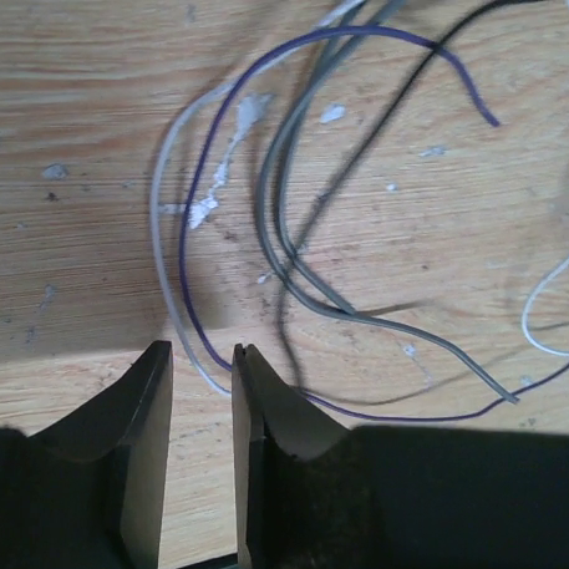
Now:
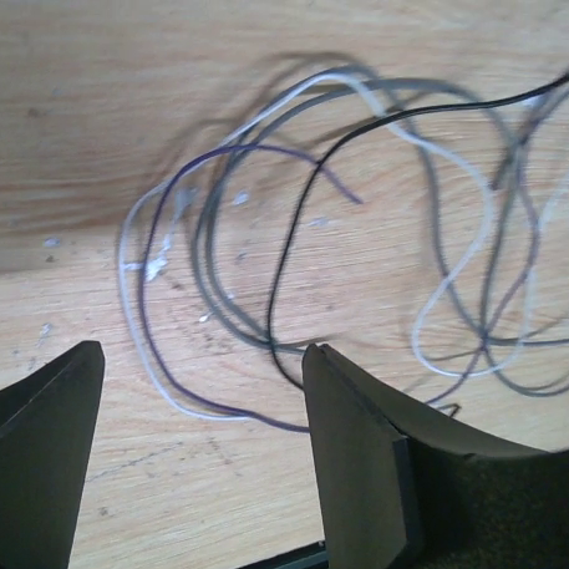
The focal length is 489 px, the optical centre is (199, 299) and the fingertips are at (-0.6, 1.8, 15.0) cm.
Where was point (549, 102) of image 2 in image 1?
out of view
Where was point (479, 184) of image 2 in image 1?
out of view
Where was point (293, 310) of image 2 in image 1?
[378, 270]
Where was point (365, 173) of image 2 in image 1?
[514, 80]
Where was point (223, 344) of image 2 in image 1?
[283, 311]
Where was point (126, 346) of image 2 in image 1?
[157, 314]
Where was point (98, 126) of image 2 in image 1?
out of view
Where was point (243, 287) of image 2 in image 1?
[318, 239]
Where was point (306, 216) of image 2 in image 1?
[420, 142]
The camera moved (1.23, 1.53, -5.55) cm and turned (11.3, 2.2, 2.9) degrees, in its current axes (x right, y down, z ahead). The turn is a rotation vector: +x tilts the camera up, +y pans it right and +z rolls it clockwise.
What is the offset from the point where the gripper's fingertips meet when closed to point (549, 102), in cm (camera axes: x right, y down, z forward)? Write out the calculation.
In image 1: out of view, so can't triangulate
Depth by eye ≈ 23.3 cm
Right of the camera ≈ 16.9 cm
Down from the camera ≈ -9.5 cm
From the fingertips = (right, down, depth) − fingertips = (16.9, -9.5, 23.3) − (-0.6, 1.8, 15.0) = (17.5, -11.3, 8.3) cm
Is that point where the fingertips would close? no
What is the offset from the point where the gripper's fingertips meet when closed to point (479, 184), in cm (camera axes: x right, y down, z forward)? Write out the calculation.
In image 1: out of view, so can't triangulate
Depth by eye ≈ 23.6 cm
Right of the camera ≈ 13.7 cm
Down from the camera ≈ -5.6 cm
From the fingertips = (right, down, depth) − fingertips = (13.7, -5.6, 23.6) − (-0.6, 1.8, 15.0) = (14.3, -7.4, 8.6) cm
Is that point where the fingertips would close? no
